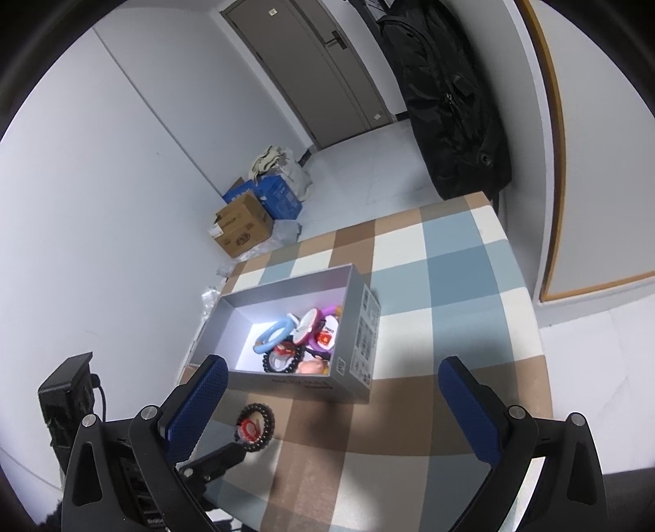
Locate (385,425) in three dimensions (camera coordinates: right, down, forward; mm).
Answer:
(38, 105, 165)

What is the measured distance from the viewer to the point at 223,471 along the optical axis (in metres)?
0.130

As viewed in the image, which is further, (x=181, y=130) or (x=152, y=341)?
(x=181, y=130)

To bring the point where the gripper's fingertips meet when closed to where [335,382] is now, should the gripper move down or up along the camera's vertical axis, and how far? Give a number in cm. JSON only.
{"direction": "down", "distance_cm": 2.5}

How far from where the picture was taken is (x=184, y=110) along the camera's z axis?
1.054m

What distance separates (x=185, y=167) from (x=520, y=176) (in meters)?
1.444

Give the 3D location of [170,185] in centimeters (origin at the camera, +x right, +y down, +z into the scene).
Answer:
(-83.0, -50.4, 101.2)

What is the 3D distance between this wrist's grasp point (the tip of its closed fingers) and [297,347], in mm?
128

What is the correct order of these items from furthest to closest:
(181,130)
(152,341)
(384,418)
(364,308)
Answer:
(181,130) > (152,341) > (364,308) > (384,418)

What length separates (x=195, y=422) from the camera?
70mm

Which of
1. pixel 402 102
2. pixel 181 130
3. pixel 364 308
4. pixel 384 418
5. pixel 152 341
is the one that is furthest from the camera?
pixel 402 102

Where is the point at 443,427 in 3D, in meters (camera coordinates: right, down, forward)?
(0.076, 0.098, 0.143)

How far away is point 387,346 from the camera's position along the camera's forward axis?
210 mm

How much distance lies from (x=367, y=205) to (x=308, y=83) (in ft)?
5.432

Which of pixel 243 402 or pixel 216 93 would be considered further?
pixel 216 93

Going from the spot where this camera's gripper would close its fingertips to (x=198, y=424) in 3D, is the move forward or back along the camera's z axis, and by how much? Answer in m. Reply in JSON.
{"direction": "back", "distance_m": 0.058}

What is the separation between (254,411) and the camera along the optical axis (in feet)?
0.746

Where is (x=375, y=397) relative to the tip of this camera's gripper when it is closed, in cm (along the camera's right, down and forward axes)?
(3.1, 5.3, 5.6)

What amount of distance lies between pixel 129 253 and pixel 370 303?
1.092 meters

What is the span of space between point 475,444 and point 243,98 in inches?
91.10

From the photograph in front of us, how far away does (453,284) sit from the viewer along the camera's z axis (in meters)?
0.215

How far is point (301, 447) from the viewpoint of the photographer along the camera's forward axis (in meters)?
0.181

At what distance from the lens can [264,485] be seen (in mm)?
166

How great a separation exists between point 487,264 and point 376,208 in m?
1.024

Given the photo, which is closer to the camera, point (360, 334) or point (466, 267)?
point (360, 334)

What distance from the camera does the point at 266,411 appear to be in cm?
21.7
